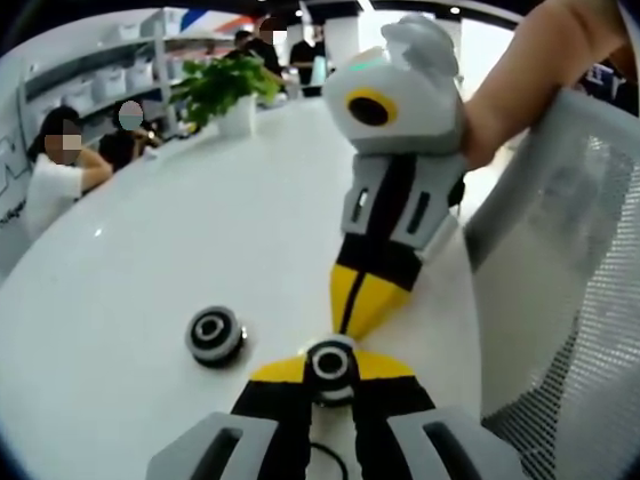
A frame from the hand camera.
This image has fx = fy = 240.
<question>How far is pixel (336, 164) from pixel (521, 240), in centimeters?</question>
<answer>My estimate is 182.5 cm.</answer>
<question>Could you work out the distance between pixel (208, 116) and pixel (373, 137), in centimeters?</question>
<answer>Just about 72.0 cm.</answer>
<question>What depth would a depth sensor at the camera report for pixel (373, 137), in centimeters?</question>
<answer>Estimated at 13.0 cm.</answer>
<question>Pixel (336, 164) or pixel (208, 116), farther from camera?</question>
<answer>Pixel (208, 116), it's more distant.</answer>
